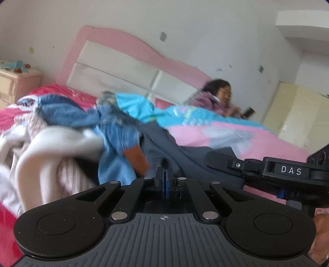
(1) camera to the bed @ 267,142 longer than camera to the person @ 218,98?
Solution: nope
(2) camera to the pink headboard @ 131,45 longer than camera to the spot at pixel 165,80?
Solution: nope
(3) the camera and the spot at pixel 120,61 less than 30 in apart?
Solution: nope
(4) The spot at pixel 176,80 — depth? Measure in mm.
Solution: Roughly 1173 mm from the viewpoint.
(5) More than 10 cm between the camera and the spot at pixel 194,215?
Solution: nope
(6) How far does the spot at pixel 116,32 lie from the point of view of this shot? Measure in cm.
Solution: Close to 92.1 cm.
